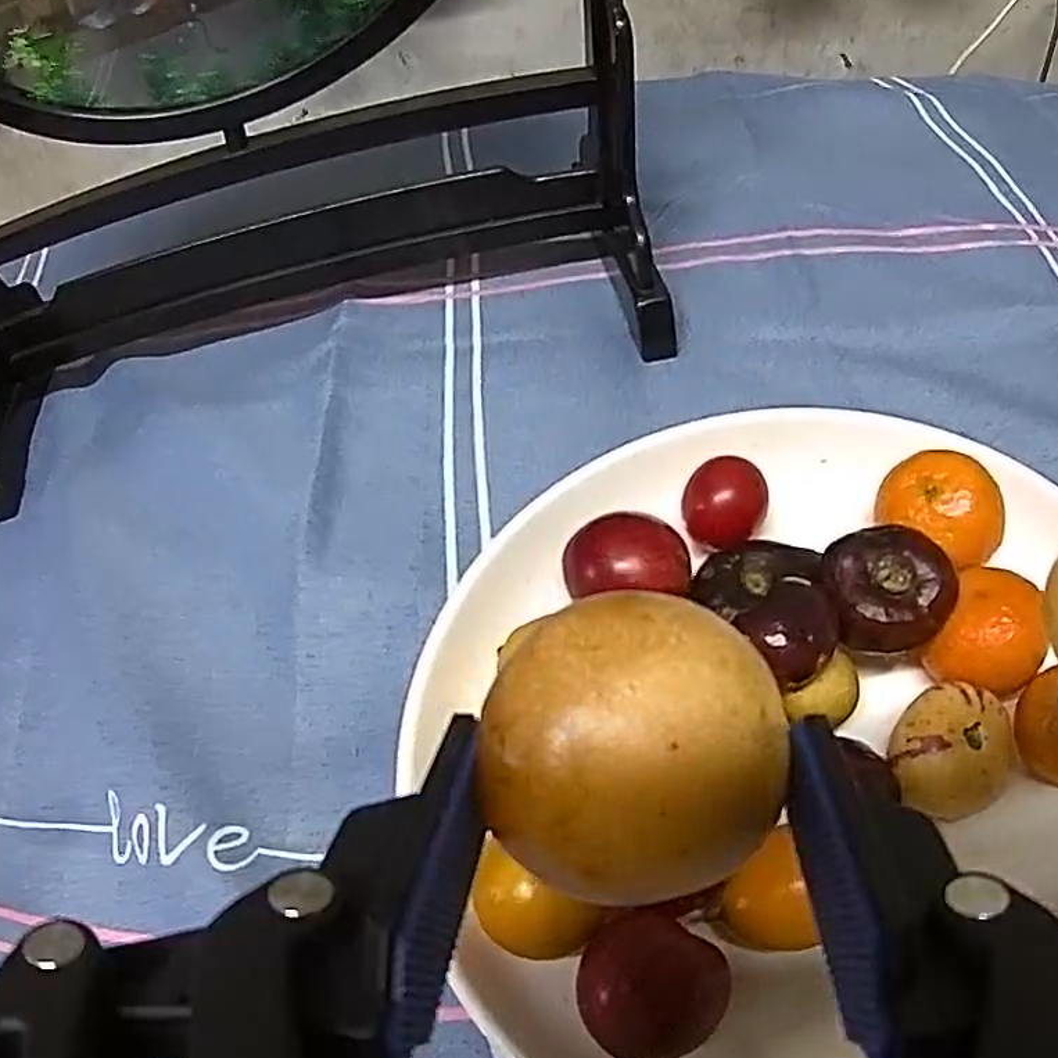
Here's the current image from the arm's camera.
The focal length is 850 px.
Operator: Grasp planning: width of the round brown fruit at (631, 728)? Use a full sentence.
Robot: The span of the round brown fruit at (631, 728) from edge to edge is 42 millimeters.
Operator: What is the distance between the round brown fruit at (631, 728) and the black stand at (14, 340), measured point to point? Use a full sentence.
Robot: The actual distance between the round brown fruit at (631, 728) and the black stand at (14, 340) is close to 426 millimeters.
